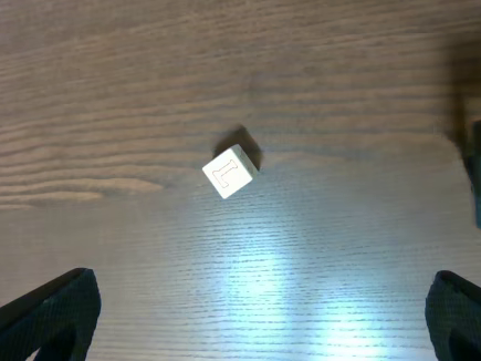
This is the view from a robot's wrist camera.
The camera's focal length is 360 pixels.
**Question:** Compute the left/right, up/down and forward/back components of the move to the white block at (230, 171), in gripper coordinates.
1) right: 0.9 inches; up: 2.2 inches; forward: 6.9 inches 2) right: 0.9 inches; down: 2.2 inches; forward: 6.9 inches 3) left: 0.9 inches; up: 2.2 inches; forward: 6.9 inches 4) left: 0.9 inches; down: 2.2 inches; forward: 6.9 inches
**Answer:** 4

